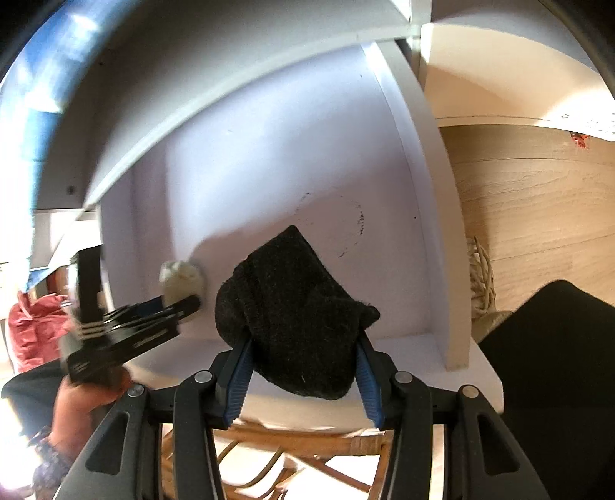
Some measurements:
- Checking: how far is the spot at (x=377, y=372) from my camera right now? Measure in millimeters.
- 81 mm
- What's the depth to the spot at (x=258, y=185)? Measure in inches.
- 9.3 in
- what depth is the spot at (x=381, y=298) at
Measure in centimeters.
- 20.4 cm
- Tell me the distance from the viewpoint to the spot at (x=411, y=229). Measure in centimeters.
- 19.0 cm
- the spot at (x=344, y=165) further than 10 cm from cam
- yes
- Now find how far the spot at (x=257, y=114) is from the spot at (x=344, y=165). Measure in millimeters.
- 122 mm
